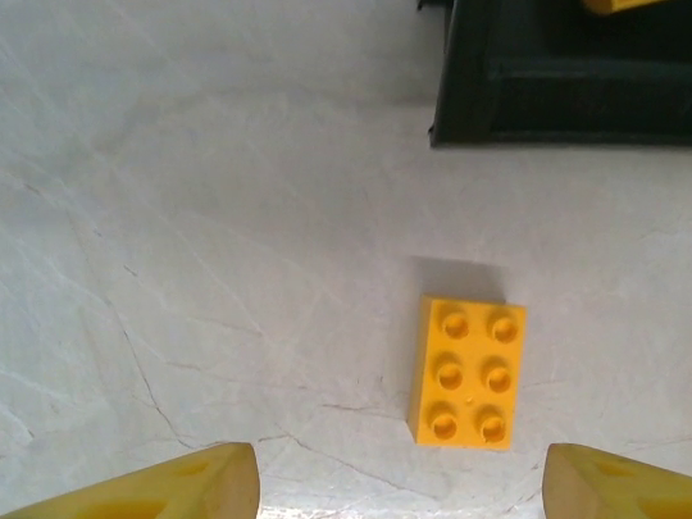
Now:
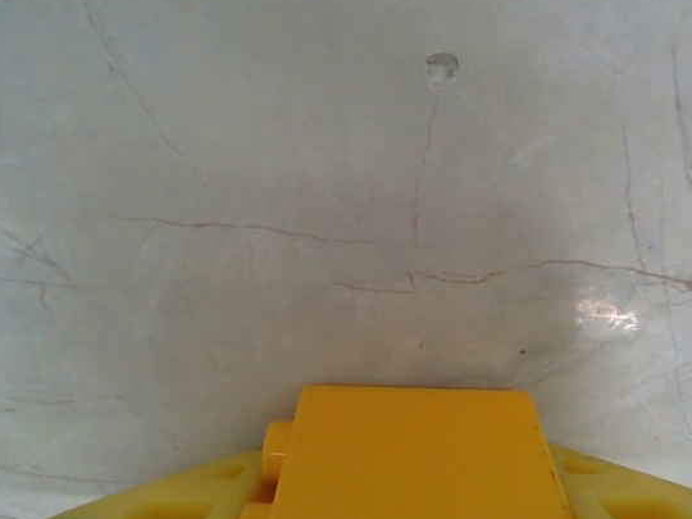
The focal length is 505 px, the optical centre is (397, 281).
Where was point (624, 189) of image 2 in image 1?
out of view
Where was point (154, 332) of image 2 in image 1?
out of view
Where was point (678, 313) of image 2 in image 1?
out of view
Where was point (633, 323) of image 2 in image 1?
out of view
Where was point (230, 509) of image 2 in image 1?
on the gripper
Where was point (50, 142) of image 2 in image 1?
out of view
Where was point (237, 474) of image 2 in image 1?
on the gripper
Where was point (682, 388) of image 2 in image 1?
out of view
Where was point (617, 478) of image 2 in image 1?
on the gripper
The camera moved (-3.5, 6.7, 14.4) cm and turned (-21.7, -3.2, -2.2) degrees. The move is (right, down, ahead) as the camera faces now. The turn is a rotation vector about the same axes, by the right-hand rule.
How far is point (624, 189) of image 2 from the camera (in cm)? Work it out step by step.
Match in image 1: out of view, so can't triangulate
Depth by eye ≈ 7.5 cm
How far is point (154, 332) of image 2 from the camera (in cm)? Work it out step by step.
Match in image 1: out of view, so can't triangulate
Depth by eye ≈ 7.9 cm
